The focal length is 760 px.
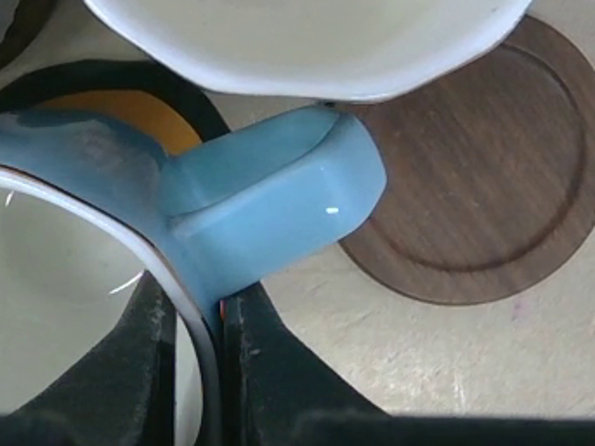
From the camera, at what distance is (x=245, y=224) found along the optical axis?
124mm

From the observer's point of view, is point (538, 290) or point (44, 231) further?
point (538, 290)

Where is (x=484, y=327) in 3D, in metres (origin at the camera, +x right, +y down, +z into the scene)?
(0.058, 0.033, 0.248)

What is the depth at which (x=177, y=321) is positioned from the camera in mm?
110

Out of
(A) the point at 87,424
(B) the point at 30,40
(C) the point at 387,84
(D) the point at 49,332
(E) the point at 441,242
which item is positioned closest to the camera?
(A) the point at 87,424

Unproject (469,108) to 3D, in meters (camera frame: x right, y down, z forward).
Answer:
(0.050, -0.034, 0.228)

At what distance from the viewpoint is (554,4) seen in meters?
0.231

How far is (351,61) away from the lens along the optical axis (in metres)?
0.114

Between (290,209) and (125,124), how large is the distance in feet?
0.342

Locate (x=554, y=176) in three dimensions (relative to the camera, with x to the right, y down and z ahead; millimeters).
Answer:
(76, -14, 236)

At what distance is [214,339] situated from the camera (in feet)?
0.351

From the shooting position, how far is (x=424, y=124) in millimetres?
228

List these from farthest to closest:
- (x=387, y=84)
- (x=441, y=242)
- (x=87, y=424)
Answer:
(x=441, y=242) > (x=387, y=84) > (x=87, y=424)

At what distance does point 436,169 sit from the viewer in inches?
9.07

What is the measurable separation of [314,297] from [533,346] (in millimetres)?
73

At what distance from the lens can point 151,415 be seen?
7.8 cm

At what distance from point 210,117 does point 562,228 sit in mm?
111

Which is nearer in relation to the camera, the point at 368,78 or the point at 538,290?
the point at 368,78

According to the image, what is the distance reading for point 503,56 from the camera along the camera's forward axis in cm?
22.7

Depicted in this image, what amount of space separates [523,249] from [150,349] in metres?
0.167

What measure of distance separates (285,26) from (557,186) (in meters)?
0.096

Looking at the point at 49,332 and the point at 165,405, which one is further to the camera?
the point at 49,332

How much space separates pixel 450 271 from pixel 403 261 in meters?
0.015
